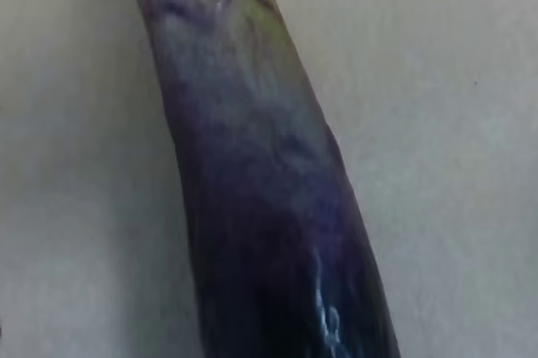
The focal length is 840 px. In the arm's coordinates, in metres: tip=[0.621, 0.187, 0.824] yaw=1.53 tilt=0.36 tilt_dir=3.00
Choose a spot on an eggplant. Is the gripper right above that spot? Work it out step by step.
Eggplant: pixel (295, 324)
Going straight down, the gripper lands at: (320, 201)
Gap right in the image: about -0.005 m
Gap up in the image: about -0.023 m
Image right, in the arm's axes = (cos(yaw), sin(yaw)) = (cos(1.53), sin(1.53)) = (0.041, 0.999)
Image up, in the arm's axes = (-sin(yaw), cos(yaw)) = (-0.999, 0.041)
Move = gap right * image right + gap up * image up = -0.005 * (0.041, 0.999) + (-0.023) * (-0.999, 0.041) = (0.023, -0.006) m
Goal = tip + move = (0.621, 0.187) + (0.023, -0.006) = (0.644, 0.181) m
Length of the move = sqrt(0.023^2 + (-0.006)^2) = 0.024 m
Lined up (within 0.02 m)? 0.024 >= 0.02, so no
